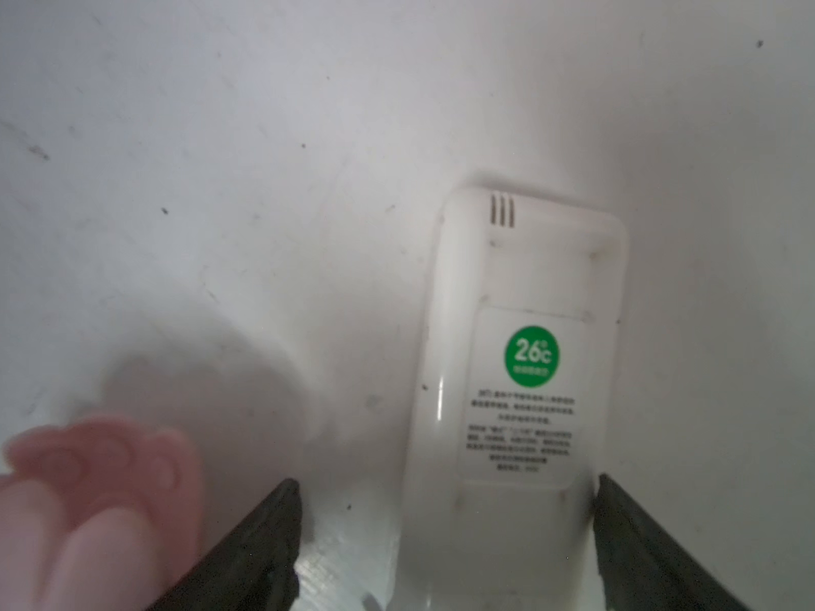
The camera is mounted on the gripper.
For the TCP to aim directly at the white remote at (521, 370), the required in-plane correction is 21 mm to the right and 30 mm up.
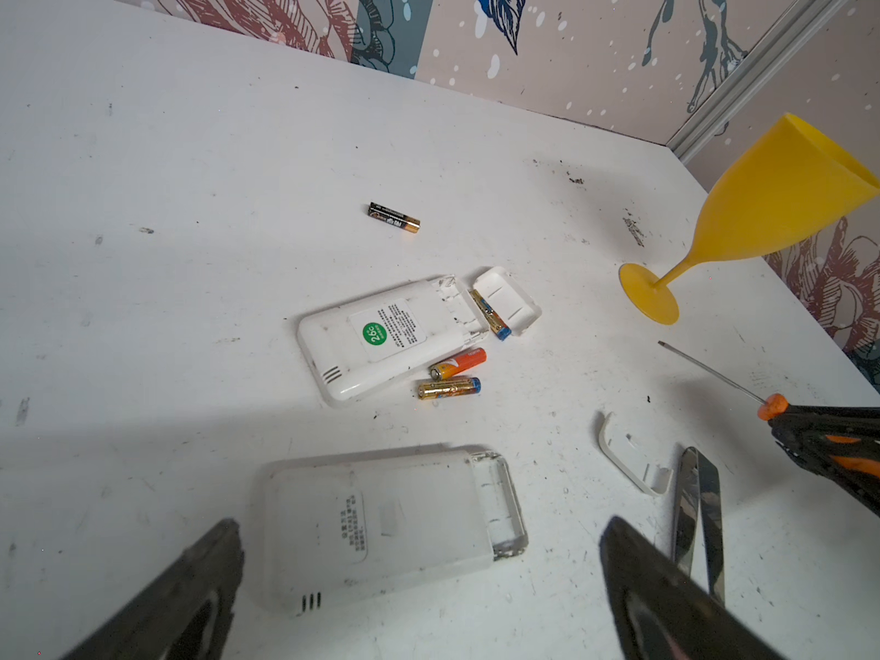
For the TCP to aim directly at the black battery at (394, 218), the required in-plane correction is 16 mm to the left and 23 mm up.
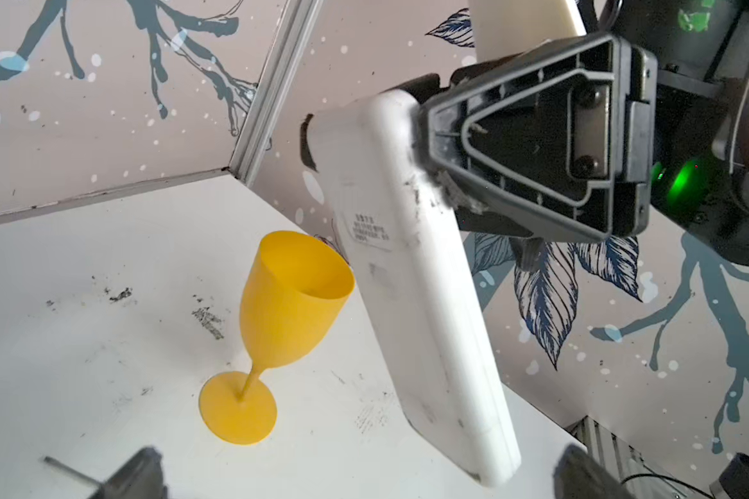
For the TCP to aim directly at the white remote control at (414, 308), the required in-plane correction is 20 mm to the right and 2 mm up.
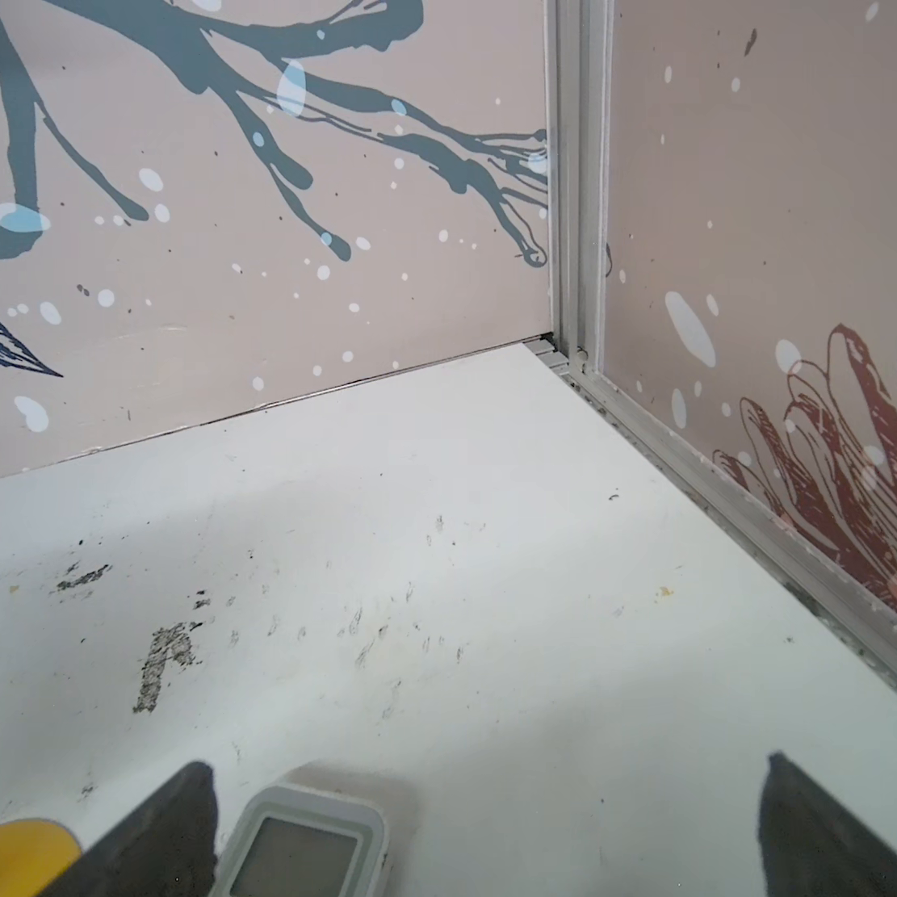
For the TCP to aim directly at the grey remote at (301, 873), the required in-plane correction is 58 mm to the left and 93 mm down.
